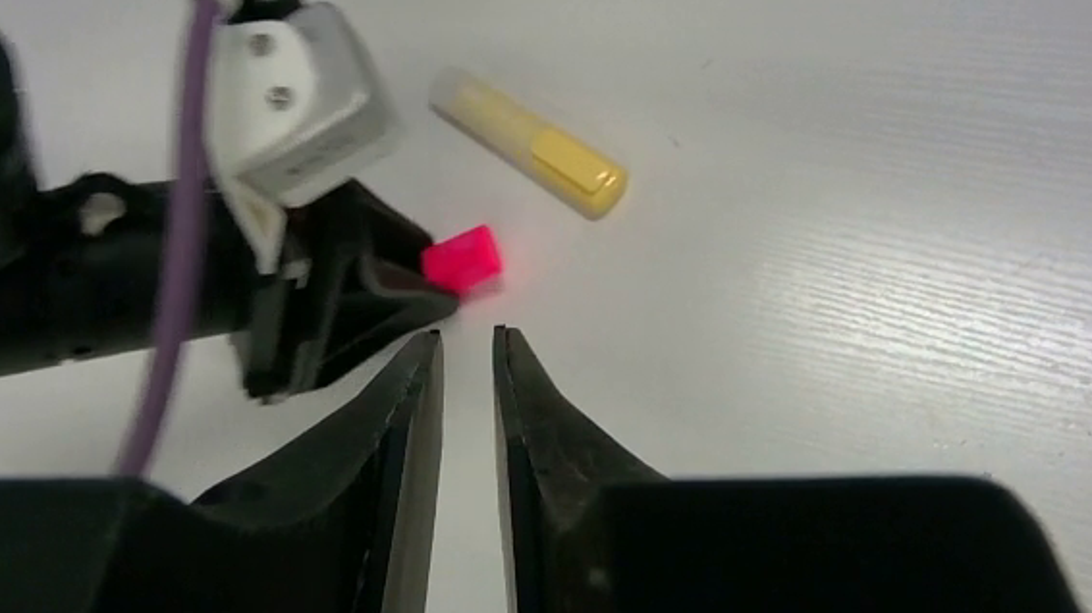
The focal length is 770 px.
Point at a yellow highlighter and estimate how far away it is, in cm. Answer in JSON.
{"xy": [539, 147], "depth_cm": 35.2}
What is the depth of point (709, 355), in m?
0.310
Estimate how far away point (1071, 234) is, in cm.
28.0
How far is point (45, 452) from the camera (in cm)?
41.2
